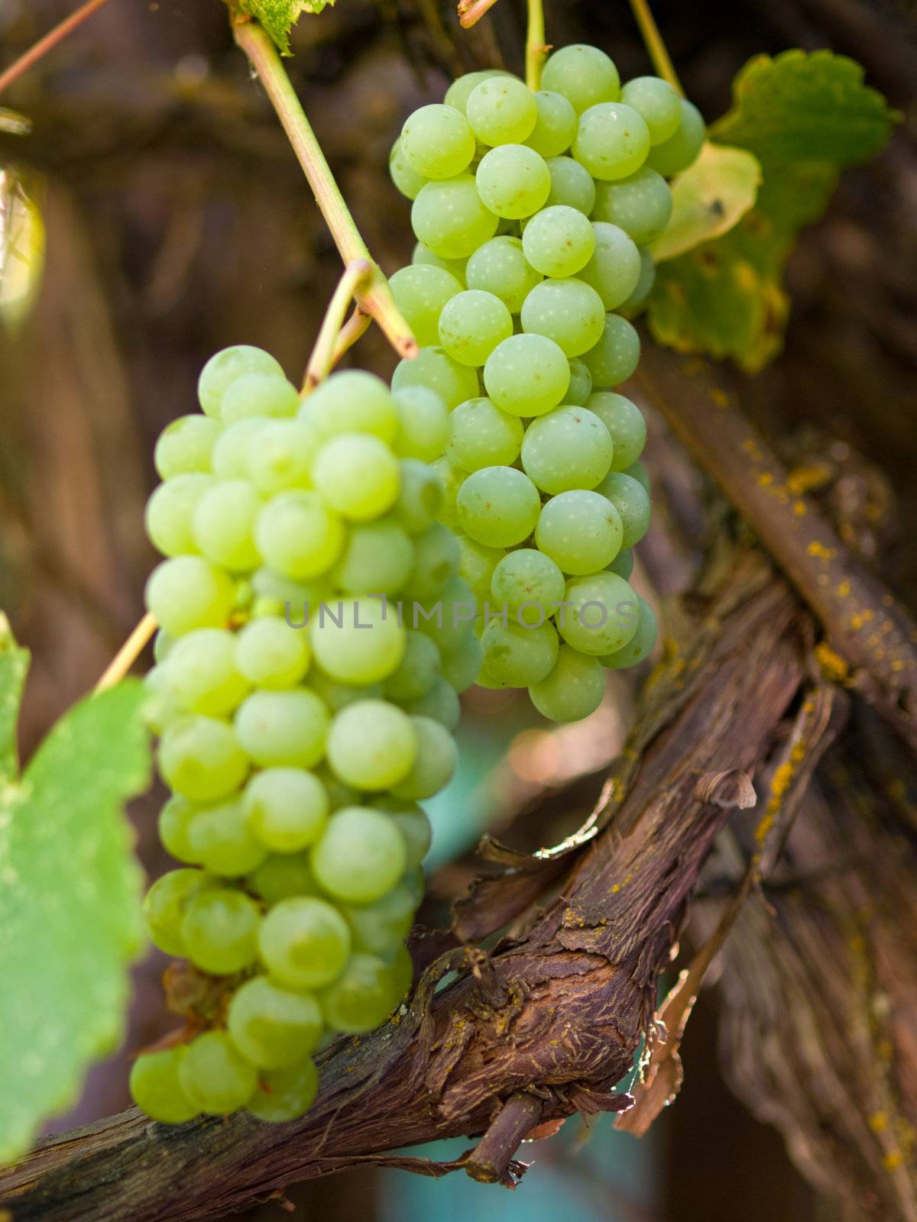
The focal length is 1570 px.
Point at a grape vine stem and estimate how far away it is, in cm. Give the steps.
Pixel: (323, 183)
Endpoints: (242, 17), (409, 357)
Span in pixels = sqrt((409 - 242)^2 + (357 - 17)^2) = 379 px
Real span ≈ 6.9 cm
Depth = focal length * real span / span in pixels = 1570 * 6.9 / 379 = 28.6 cm
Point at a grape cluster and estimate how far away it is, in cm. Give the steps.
Pixel: (296, 719)
Endpoints: (266, 1116), (333, 376)
Span in pixels = sqrt((333 - 266)^2 + (1116 - 376)^2) = 743 px
Real span ≈ 11.5 cm
Depth = focal length * real span / span in pixels = 1570 * 11.5 / 743 = 24.3 cm
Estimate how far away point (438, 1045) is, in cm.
28.5
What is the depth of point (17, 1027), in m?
0.23
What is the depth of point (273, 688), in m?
0.24
